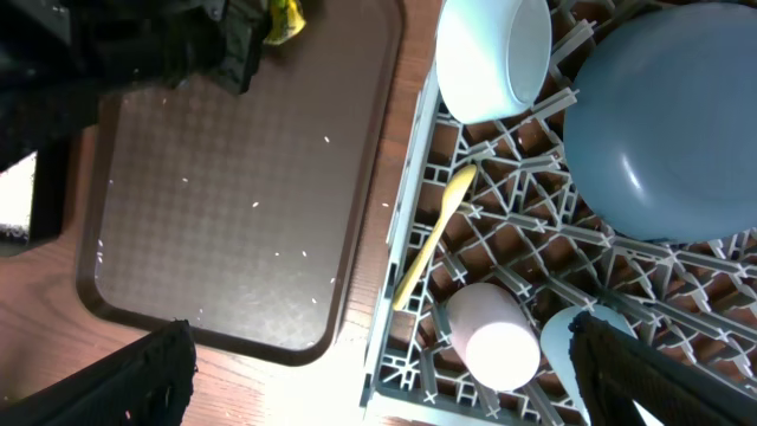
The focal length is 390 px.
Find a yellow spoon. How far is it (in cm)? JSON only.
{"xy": [461, 181], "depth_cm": 35.7}
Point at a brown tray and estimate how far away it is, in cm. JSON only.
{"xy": [230, 193], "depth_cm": 41.4}
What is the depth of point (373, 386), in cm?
32.8
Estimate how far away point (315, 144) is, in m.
0.404
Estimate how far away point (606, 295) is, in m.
0.374
